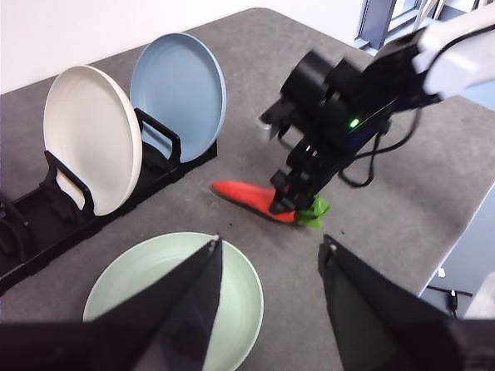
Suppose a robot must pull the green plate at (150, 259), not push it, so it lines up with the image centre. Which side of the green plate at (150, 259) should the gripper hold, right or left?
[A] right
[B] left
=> [A] right
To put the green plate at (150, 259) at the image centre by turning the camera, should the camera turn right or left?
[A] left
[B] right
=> [A] left
